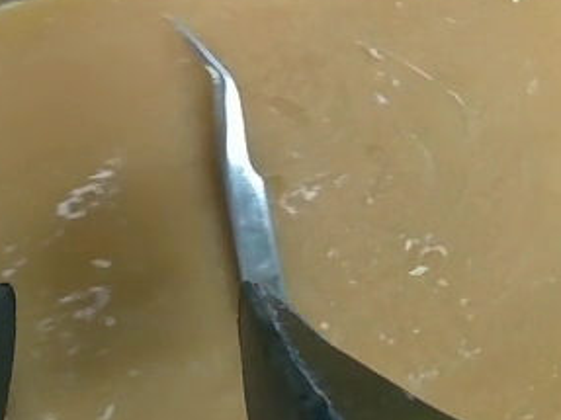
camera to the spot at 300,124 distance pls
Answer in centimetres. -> 18 centimetres.
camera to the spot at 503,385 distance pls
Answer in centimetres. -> 21 centimetres.
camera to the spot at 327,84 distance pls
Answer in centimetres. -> 18 centimetres.
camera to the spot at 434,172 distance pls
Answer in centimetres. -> 19 centimetres.
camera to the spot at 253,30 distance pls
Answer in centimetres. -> 17 centimetres.
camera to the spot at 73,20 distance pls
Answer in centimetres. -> 16 centimetres.
